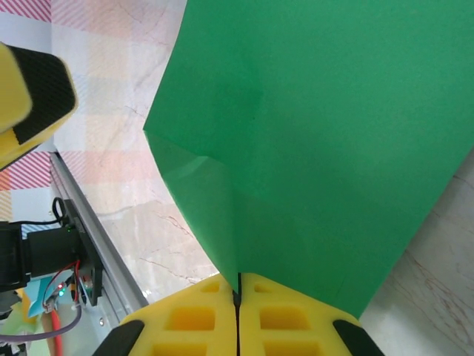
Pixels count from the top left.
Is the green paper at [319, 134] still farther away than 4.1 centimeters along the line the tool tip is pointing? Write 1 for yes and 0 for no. 0
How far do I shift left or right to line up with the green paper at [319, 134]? Right by 2.7 centimeters.
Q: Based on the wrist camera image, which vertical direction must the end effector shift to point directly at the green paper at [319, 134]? Up.
